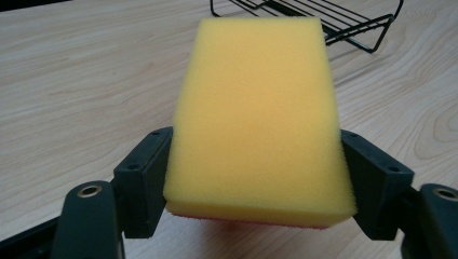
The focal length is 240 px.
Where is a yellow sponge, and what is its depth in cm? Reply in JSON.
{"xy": [258, 169], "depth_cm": 7.5}
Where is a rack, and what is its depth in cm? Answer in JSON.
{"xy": [342, 19], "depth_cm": 33.6}
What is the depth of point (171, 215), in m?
0.142
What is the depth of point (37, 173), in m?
0.160
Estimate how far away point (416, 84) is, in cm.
23.5
